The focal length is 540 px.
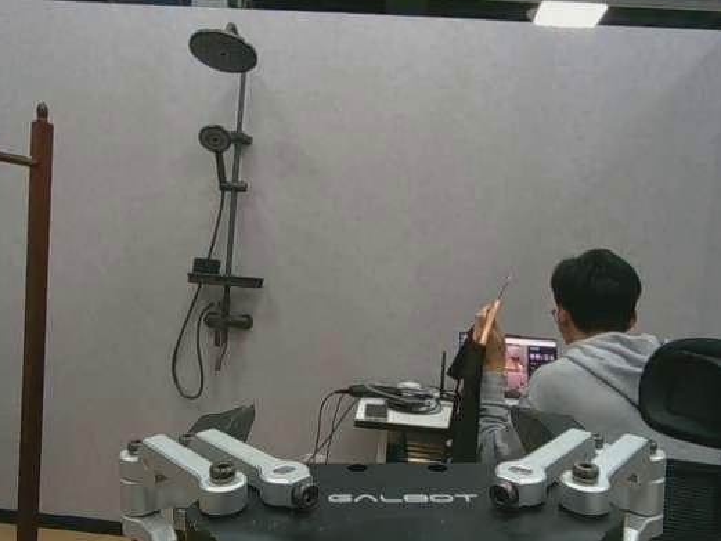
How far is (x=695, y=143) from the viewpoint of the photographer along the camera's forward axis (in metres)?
2.043

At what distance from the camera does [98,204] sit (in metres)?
2.204

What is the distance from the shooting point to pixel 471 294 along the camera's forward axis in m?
2.107

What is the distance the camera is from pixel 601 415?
102.0 cm

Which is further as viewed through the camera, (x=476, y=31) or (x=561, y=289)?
(x=476, y=31)

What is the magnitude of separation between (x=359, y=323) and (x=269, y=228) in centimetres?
51.6

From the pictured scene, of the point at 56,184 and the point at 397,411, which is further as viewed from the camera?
the point at 56,184

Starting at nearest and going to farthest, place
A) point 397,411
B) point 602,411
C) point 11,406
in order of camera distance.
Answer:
point 602,411, point 397,411, point 11,406

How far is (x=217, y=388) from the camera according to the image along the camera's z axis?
85.59 inches

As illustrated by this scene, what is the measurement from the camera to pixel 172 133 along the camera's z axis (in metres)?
2.184

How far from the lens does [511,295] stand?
2.078 metres

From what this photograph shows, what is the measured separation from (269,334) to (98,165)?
38.44 inches

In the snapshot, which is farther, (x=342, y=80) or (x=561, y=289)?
(x=342, y=80)

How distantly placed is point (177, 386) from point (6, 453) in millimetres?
812

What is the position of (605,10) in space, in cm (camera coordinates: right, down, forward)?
(213.0, -226.3, 478.2)

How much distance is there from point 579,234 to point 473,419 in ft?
3.811

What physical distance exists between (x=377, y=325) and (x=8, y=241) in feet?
5.126

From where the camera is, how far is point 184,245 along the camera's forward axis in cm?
218.2

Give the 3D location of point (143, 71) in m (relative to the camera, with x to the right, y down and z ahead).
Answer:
(-0.871, -0.799, 2.191)

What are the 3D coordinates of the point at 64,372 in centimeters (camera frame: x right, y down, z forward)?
(-122.8, 42.5, 221.4)

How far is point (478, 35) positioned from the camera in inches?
82.74

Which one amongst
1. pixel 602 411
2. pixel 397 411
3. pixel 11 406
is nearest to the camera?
pixel 602 411

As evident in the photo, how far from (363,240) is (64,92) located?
53.58 inches
